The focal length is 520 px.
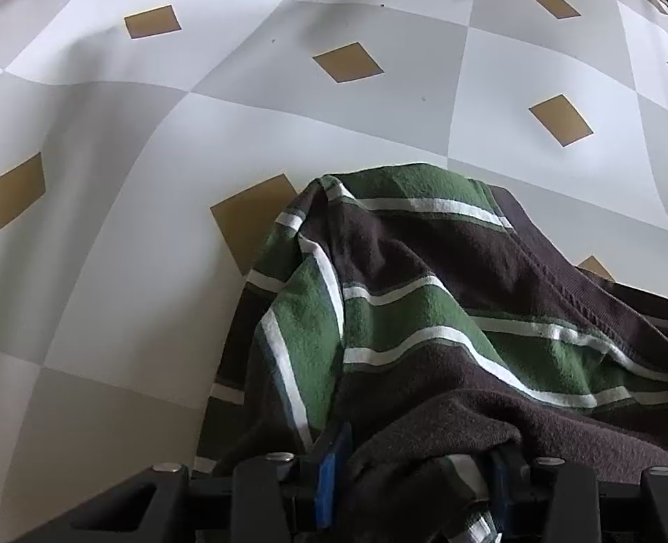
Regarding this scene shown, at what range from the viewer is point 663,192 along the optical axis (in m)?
0.337

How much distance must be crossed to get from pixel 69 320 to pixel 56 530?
0.170 m

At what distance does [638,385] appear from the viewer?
0.590 feet

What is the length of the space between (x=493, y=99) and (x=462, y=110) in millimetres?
32

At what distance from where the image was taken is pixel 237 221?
0.794ft

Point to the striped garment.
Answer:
(431,332)

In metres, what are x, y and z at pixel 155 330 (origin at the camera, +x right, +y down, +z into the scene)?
(-0.078, 0.024, 0.213)

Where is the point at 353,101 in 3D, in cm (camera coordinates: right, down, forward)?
(1.1, -11.6, 34.0)

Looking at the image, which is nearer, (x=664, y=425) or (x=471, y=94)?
(x=664, y=425)

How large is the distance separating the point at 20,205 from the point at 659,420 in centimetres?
34.6

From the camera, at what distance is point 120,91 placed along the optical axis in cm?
30.3

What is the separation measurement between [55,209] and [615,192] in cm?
35.9

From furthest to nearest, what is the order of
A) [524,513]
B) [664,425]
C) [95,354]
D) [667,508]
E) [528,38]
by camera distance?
[528,38] → [95,354] → [664,425] → [524,513] → [667,508]

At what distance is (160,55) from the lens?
0.341 m

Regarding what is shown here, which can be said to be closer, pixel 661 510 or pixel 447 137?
pixel 661 510

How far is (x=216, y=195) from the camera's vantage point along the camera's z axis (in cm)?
25.0

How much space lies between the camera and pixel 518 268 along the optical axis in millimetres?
185

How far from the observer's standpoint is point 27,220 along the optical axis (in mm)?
255
